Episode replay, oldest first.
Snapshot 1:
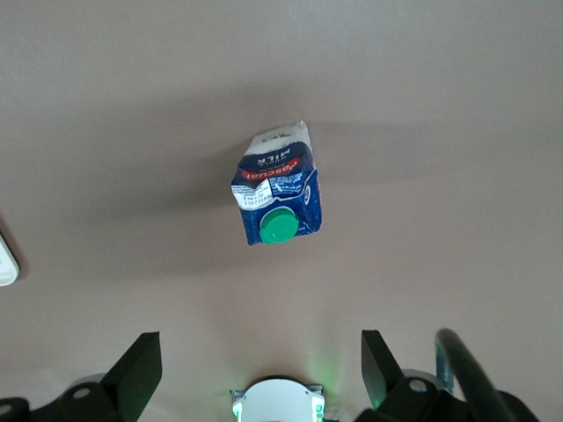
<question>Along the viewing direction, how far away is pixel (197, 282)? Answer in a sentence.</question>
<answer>Relative to the camera, pixel (197, 282) sits at a depth of 570 mm.</answer>
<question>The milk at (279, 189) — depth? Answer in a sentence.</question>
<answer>The estimated depth of the milk at (279, 189) from the camera is 283 mm.</answer>
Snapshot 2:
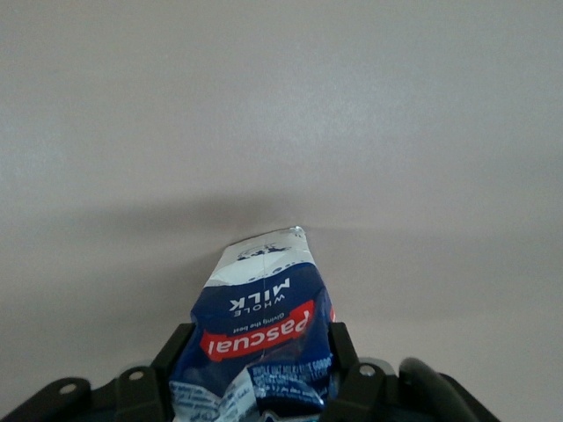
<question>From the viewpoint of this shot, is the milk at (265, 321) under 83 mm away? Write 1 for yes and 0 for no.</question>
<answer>0</answer>
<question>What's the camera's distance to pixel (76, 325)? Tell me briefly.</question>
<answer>The camera depth at pixel (76, 325) is 311 mm.</answer>
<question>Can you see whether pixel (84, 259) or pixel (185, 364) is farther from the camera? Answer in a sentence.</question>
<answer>From the camera's viewpoint, the farther of pixel (84, 259) and pixel (185, 364) is pixel (84, 259).</answer>
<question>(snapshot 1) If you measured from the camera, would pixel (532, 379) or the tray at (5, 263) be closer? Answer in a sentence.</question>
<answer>From the camera's viewpoint, the closer of pixel (532, 379) and the tray at (5, 263) is the tray at (5, 263).</answer>
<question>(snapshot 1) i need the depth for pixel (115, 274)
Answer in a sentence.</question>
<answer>Seen from the camera, pixel (115, 274) lies at a depth of 565 mm.</answer>
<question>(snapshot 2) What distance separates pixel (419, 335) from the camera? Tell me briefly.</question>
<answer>In camera coordinates, pixel (419, 335) has a depth of 326 mm.</answer>
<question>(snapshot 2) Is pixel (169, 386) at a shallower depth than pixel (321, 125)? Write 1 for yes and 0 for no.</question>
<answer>1</answer>
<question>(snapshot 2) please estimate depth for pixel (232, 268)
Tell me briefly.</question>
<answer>Along the camera's viewing axis, pixel (232, 268) is 209 mm out.</answer>
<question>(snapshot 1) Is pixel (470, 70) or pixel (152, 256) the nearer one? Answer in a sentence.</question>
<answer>Looking at pixel (470, 70) and pixel (152, 256), what sits nearer the lens is pixel (470, 70).</answer>
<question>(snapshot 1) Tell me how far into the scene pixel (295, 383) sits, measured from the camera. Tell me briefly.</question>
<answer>Measured from the camera, pixel (295, 383) is 668 mm away.</answer>
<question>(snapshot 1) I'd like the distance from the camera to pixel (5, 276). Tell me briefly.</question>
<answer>From the lens, pixel (5, 276) is about 560 mm away.</answer>
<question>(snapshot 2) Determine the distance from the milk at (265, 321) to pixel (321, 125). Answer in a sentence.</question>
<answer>The segment joining the milk at (265, 321) and pixel (321, 125) has a length of 197 mm.</answer>
